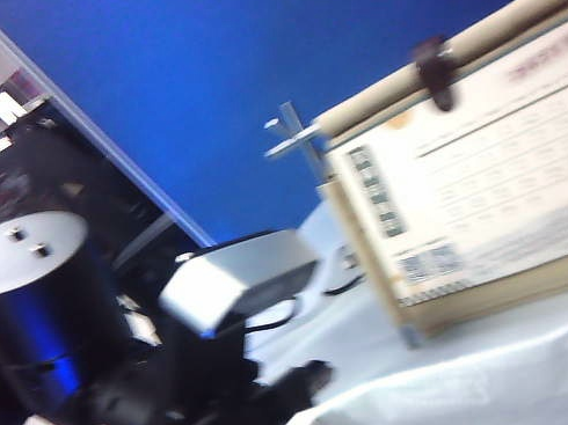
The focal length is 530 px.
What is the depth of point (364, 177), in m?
0.326
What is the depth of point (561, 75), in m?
0.259
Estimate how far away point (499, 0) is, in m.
0.452
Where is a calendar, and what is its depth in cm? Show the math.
Location: (543, 168)
Endpoints: (463, 77), (548, 261)
Size in pixels = √((548 - 463)² + (261 - 77)²) = 203 px
Actual size ≈ 11.2 cm
Depth = focal length · actual size / size in pixels = 530 · 11.2 / 203 = 29.2 cm
